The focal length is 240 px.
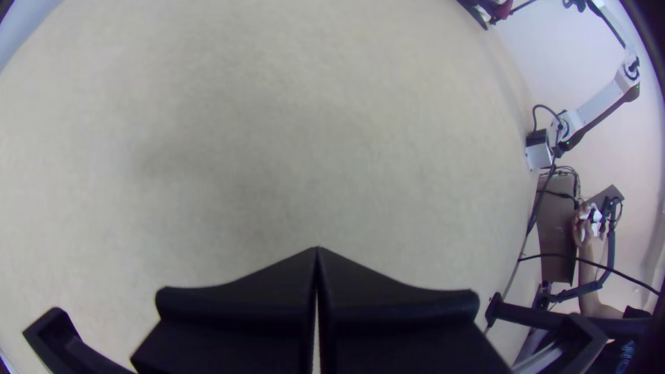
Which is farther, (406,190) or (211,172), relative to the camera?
(406,190)

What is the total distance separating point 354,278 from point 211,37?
20.6cm

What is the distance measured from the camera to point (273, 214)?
0.17 m

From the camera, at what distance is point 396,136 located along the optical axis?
21.3 centimetres

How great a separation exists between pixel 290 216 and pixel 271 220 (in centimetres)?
1.5

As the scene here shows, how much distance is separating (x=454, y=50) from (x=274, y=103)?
312mm

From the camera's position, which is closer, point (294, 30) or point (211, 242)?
point (211, 242)

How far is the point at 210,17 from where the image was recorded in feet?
0.52

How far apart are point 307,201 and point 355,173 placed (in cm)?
4.7

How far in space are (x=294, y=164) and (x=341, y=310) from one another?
0.467 feet

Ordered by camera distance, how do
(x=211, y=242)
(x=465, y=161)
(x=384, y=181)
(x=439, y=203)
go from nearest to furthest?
1. (x=211, y=242)
2. (x=384, y=181)
3. (x=439, y=203)
4. (x=465, y=161)

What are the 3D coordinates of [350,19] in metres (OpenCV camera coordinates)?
(0.038, -0.189, 0.210)

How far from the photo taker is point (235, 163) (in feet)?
0.53

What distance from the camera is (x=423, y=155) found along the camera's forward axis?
0.22 m

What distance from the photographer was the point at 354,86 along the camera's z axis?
200 mm

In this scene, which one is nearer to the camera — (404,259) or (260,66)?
(260,66)

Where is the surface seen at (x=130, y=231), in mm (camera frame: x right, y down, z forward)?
(-129, 28, 128)

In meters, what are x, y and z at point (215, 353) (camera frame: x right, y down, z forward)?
(-0.018, 0.029, 0.033)

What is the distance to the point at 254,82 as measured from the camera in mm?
169

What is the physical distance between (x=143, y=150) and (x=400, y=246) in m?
0.23

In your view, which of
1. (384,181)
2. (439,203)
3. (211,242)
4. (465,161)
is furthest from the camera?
(465,161)

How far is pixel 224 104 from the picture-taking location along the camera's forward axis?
160 millimetres

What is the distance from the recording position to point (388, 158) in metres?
0.21
